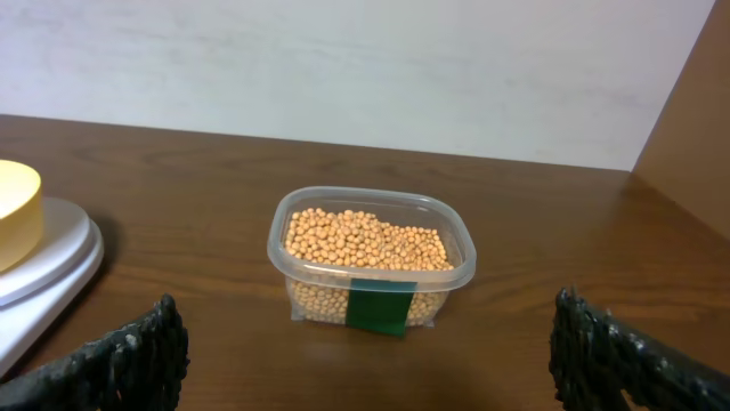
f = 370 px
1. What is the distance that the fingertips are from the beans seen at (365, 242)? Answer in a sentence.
The separation between the fingertips and the beans seen at (365, 242) measures 8.1 in.
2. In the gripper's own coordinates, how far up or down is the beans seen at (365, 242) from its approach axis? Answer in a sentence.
In gripper coordinates, the vertical correction needed to align with the beans seen at (365, 242) is 3.2 in down.
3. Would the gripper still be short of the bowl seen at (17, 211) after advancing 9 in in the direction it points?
No
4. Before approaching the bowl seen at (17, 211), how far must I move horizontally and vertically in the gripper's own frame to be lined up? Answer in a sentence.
The alignment correction needed for the bowl seen at (17, 211) in the end effector's frame is 9.4 in left and 1.5 in down.
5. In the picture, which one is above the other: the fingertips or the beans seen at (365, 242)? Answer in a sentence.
The beans seen at (365, 242) appears above the fingertips in the picture.
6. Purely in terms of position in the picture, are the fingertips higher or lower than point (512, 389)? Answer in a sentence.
The fingertips are higher in the picture.
